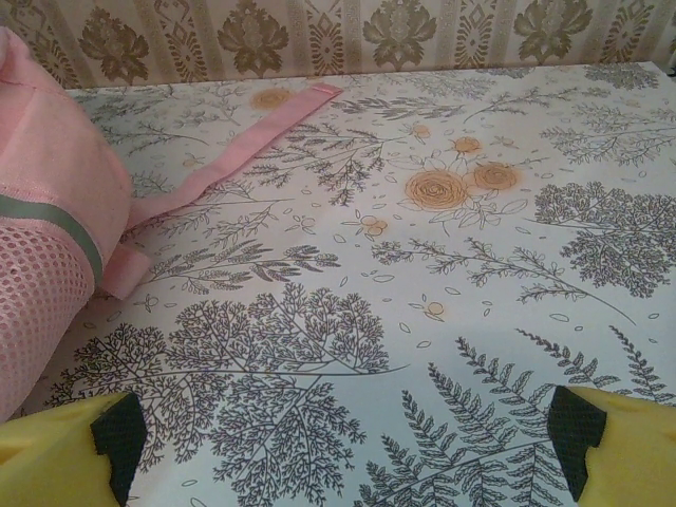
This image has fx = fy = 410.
Pixel x=27, y=313 and the pink strap at x=254, y=137 differ in depth, and the closer of them is pixel x=27, y=313.
A string stretched from the pink strap at x=254, y=137 to pixel x=443, y=386 would measure 22.3 cm.
Pixel x=443, y=386 has a depth from the camera of 17.9 cm.
Comparing how far pixel x=263, y=116 and pixel x=576, y=238 are from the camera, the nearer is pixel x=576, y=238.
